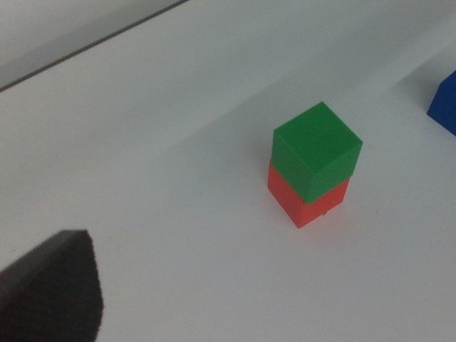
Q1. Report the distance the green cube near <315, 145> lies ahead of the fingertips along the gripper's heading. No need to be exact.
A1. 12 inches.

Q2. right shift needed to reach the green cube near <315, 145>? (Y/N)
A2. Y.

